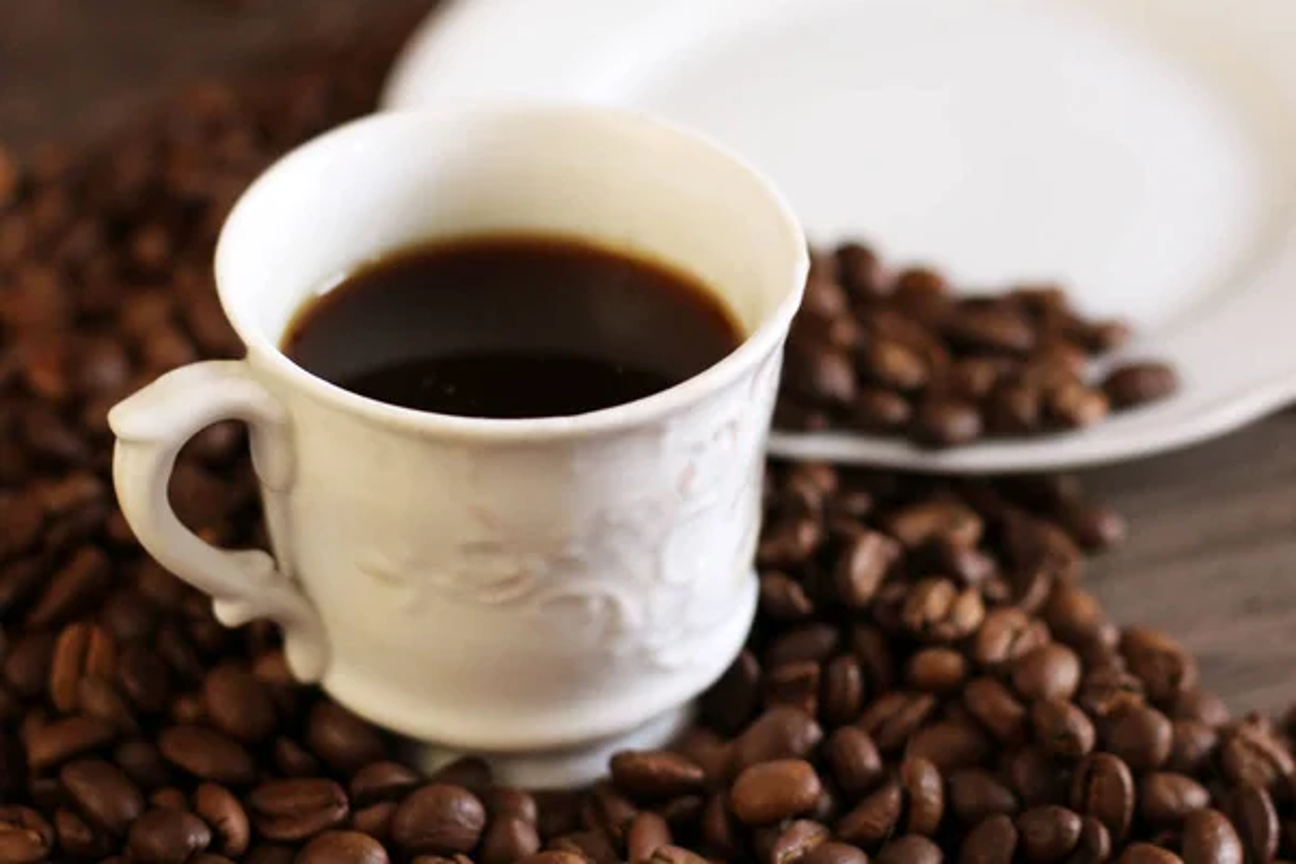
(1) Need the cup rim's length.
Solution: 6.7 centimetres
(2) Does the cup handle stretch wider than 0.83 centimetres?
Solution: yes
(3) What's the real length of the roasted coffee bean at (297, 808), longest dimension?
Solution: 1.2 centimetres
